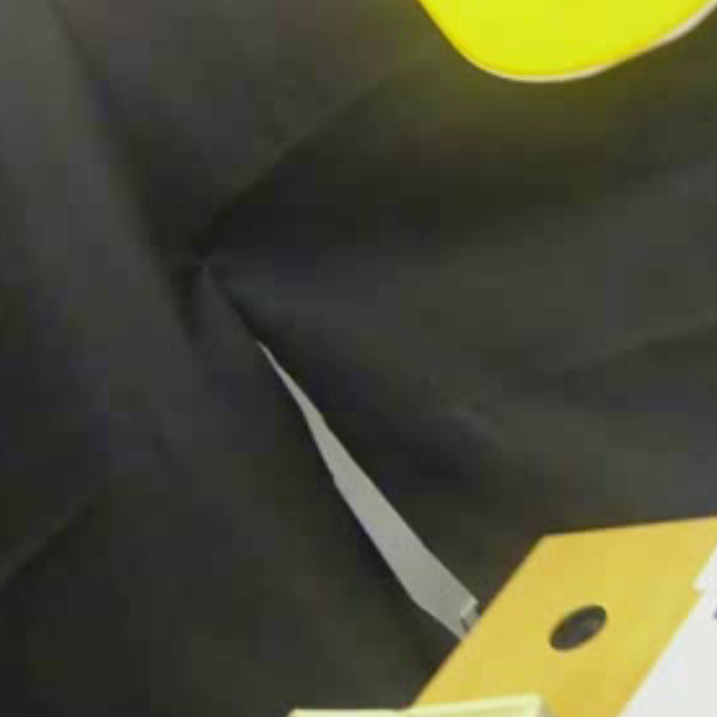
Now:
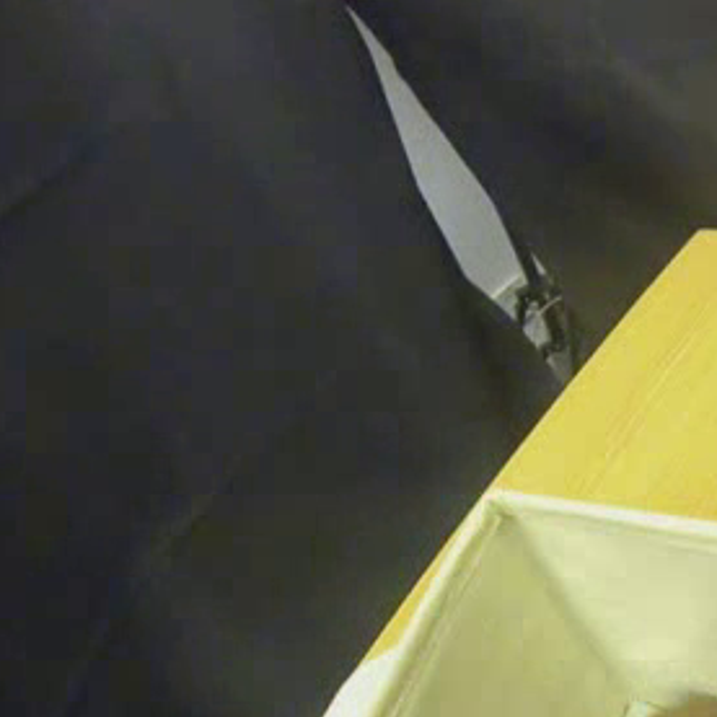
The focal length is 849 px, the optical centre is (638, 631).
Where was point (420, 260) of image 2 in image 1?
[363, 586]
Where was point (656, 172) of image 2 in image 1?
[508, 494]
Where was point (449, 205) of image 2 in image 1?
[391, 545]
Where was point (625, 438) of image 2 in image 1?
[469, 697]
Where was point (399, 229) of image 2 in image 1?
[340, 558]
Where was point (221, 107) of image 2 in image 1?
[194, 464]
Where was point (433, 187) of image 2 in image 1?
[376, 530]
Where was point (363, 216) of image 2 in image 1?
[311, 548]
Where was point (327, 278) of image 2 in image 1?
[287, 598]
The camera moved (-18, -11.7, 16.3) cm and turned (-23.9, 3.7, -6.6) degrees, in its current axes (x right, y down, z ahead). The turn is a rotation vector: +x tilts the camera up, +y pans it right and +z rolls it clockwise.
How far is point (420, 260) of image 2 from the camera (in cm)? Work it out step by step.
Same point in image 1: (363, 586)
Lens distortion: too large to triangulate
Estimated depth ≈ 76.9 cm
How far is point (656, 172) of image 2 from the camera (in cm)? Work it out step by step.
Same point in image 1: (508, 494)
Lens distortion: too large to triangulate
Estimated depth ≈ 64.2 cm
